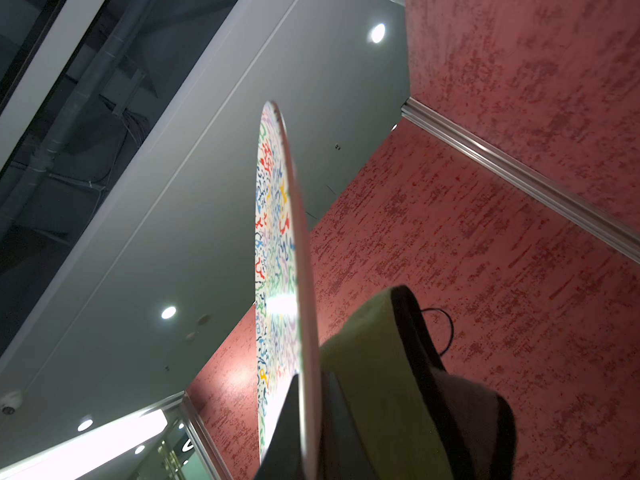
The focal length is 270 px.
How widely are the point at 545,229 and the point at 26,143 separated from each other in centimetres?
204.5

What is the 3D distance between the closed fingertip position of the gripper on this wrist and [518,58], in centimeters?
51.3

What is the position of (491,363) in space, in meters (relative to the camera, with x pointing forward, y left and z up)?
(0.585, -0.362, -0.243)

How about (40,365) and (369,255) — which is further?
(40,365)

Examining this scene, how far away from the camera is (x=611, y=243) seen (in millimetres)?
543

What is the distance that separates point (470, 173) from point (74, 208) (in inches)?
83.10

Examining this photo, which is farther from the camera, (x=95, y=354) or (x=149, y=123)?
(x=95, y=354)

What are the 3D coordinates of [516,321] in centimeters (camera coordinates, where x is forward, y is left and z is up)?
(58.3, -41.2, -16.0)

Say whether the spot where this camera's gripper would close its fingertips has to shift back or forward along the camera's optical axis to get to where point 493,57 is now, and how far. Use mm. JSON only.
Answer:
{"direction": "forward", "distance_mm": 328}

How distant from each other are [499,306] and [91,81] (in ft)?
5.915

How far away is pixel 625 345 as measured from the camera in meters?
0.522

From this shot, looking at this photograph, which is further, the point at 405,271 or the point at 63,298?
the point at 63,298

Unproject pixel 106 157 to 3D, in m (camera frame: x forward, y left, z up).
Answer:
(1.581, 1.298, 0.470)

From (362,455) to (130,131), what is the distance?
196.5 centimetres

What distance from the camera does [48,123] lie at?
1248mm

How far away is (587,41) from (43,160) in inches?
76.70

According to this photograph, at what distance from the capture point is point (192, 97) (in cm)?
140.5

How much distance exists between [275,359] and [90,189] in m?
2.050

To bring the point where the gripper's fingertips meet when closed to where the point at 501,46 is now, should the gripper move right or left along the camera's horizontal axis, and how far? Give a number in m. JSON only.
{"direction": "right", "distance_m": 0.270}

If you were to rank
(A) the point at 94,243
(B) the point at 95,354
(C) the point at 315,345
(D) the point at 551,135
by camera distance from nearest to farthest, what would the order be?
(C) the point at 315,345 → (D) the point at 551,135 → (A) the point at 94,243 → (B) the point at 95,354

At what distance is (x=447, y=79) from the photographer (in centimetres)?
53.9

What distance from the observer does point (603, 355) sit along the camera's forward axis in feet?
1.737

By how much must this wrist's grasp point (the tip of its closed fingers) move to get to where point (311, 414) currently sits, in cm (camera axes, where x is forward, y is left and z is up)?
(-2.8, 0.0, 0.8)

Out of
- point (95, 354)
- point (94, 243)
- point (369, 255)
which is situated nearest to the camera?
point (369, 255)

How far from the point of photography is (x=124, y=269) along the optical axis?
5.747ft

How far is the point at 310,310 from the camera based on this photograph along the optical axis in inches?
2.92

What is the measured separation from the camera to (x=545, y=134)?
483mm
